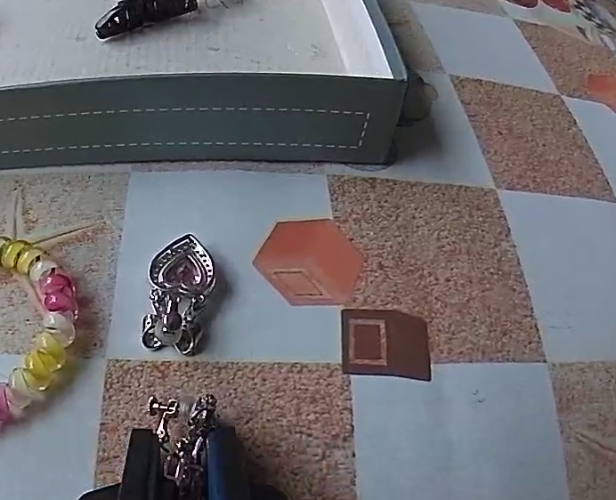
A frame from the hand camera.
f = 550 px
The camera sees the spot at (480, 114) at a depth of 22 centimeters.
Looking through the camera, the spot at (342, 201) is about 18 centimeters away.
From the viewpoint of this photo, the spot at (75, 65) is 20 centimeters away.
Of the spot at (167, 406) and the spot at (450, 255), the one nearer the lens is the spot at (167, 406).
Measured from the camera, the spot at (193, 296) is 14 centimeters away.
